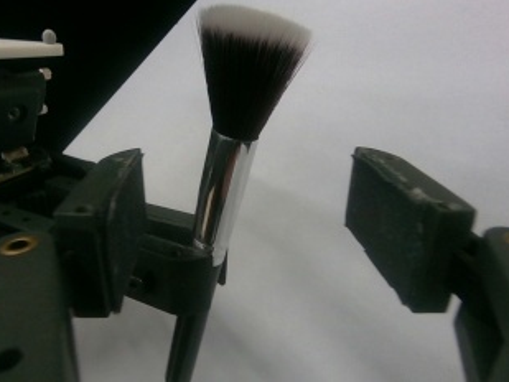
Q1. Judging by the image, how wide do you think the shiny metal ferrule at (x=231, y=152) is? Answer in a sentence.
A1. The shiny metal ferrule at (x=231, y=152) measures 1.2 centimetres across.

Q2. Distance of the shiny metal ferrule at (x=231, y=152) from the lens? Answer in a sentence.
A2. The camera is separated from the shiny metal ferrule at (x=231, y=152) by 9.3 centimetres.

